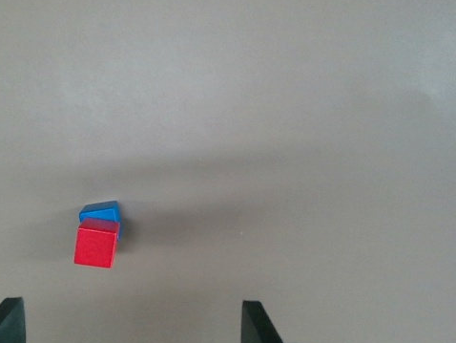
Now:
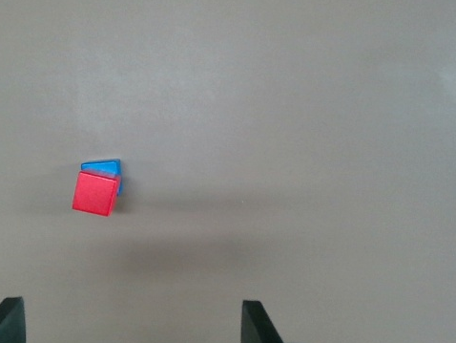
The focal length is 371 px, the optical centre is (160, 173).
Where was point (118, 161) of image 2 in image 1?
[116, 205]
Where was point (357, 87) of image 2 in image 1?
[348, 112]
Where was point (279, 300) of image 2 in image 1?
[283, 324]
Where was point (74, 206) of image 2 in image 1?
[76, 261]
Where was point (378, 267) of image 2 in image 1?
[378, 285]
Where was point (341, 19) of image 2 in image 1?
[329, 46]
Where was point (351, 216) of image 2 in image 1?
[349, 239]
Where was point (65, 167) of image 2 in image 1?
[63, 213]
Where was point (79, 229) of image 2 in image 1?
[82, 272]
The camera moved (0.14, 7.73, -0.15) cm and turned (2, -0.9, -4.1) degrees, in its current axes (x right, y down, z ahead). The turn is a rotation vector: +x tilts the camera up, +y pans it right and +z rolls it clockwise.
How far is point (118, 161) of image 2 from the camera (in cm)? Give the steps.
In image 1: (116, 205)
Lens distortion: small
Without the rotation = (116, 205) rotated by (-2, 0.9, 4.1) degrees = (119, 215)
Parallax in y = 215 - 161 = 54 px
Pixels from centre = 215 - 173 = 42 px
Depth = (focal length × move down - pixels from centre × move ahead) / parallax = (371 × 7.73 - 42 × (-0.15)) / 54 = (2867.83 - (-6.3)) / 54 = 2874.13 / 54 = 53.2 cm
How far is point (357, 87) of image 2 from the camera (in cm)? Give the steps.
In image 1: (348, 112)
Lens distortion: small
Without the rotation = (348, 112) rotated by (-2, 0.9, 4.1) degrees = (358, 139)
Parallax in y = 139 - 87 = 52 px
Pixels from centre = 139 - 173 = -34 px
Depth = (focal length × move down - pixels from centre × move ahead) / parallax = (371 × 7.73 - (-34) × (-0.15)) / 52 = (2867.83 - 5.1) / 52 = 2862.73 / 52 = 55.1 cm
